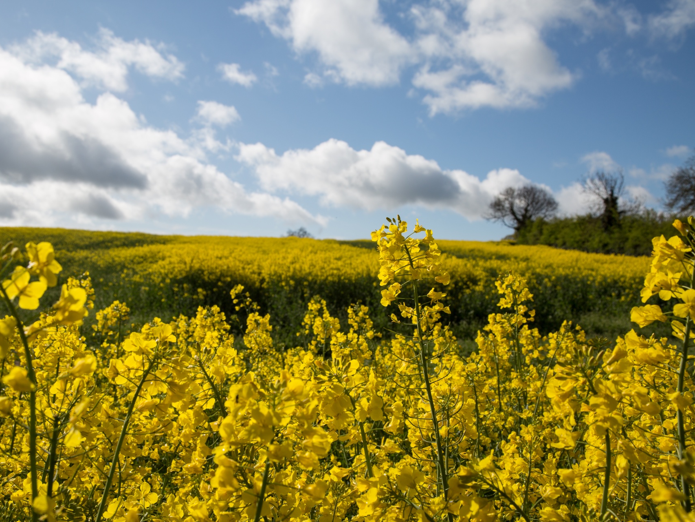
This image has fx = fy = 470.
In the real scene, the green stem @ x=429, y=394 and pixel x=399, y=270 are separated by 19.9 cm, point to point.
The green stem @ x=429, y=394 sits 71.9 cm from the camera.
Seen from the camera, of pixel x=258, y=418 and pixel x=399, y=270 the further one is pixel x=399, y=270.
